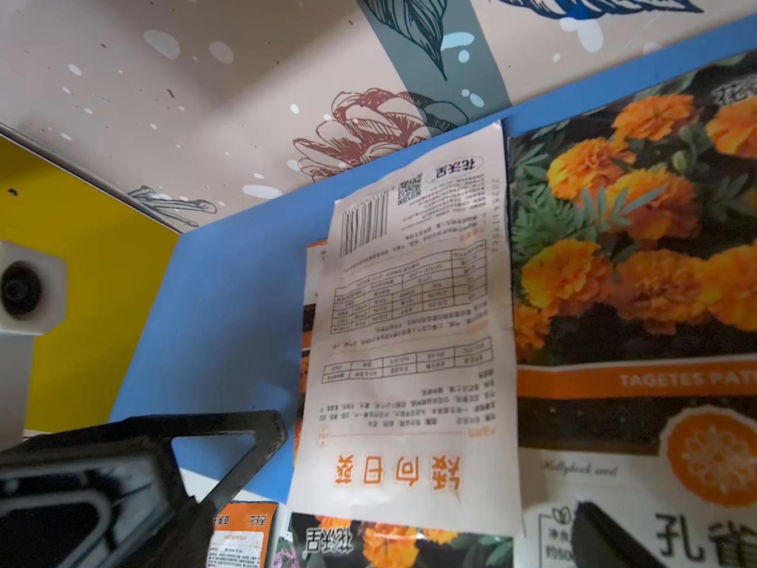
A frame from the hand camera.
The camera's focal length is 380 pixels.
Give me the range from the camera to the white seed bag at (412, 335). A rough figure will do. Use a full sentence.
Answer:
The camera is separated from the white seed bag by 176 millimetres.
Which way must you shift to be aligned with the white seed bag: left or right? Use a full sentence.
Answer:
To line up with the white seed bag, the gripper must shift right.
